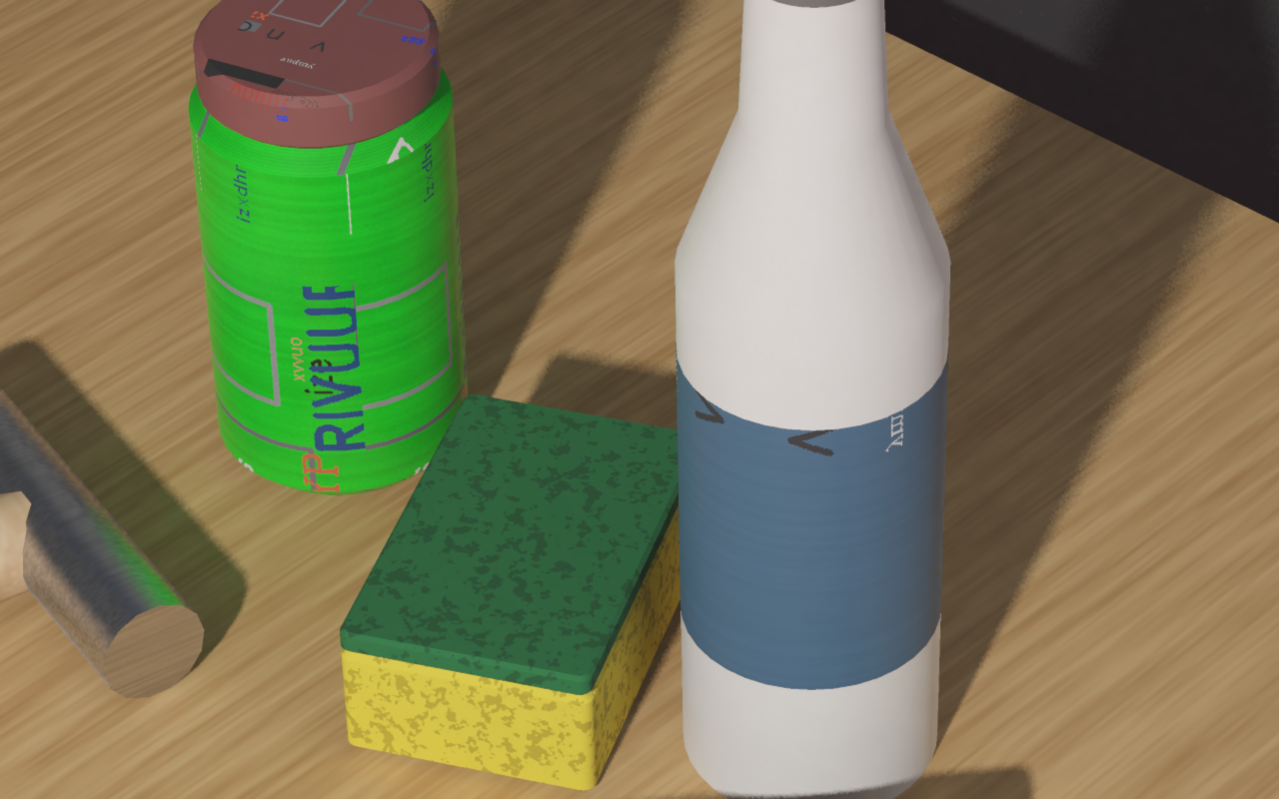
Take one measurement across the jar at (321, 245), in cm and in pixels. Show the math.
True size ≈ 6.3 cm
Opposite edges: (201, 252), (460, 238)
Size in the image = √((460 − 201)² + (252 − 238)²) = 259 px
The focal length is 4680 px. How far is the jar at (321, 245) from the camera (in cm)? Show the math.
Depth = focal length × true size ÷ size in the image = 4680 × 6.3 ÷ 259 = 113.8 cm
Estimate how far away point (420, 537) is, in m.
1.105
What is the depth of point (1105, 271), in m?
1.244
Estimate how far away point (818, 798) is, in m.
1.076
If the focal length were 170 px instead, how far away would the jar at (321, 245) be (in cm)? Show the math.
Depth = focal length × true size ÷ size in the image = 170 × 6.3 ÷ 259 = 4.1 cm
